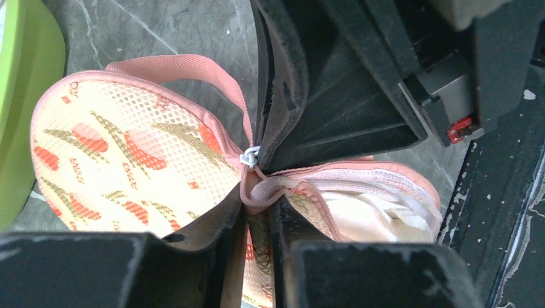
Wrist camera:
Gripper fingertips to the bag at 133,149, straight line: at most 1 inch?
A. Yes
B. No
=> B. No
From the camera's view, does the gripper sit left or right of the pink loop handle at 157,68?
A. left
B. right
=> B. right
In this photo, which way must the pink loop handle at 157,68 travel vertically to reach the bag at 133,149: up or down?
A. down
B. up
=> A. down
